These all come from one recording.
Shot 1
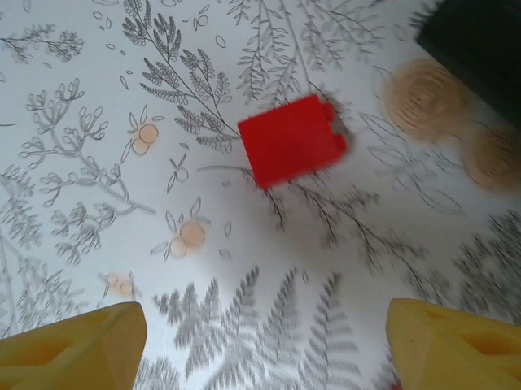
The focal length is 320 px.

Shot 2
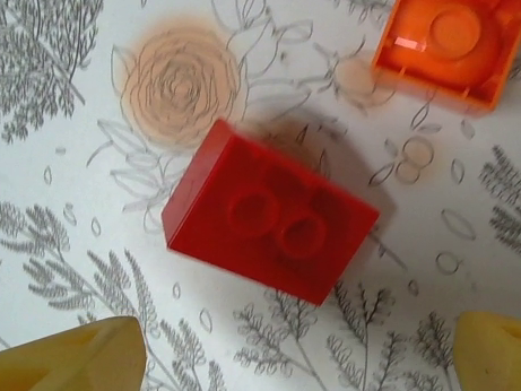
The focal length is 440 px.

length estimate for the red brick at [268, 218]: 5.0cm
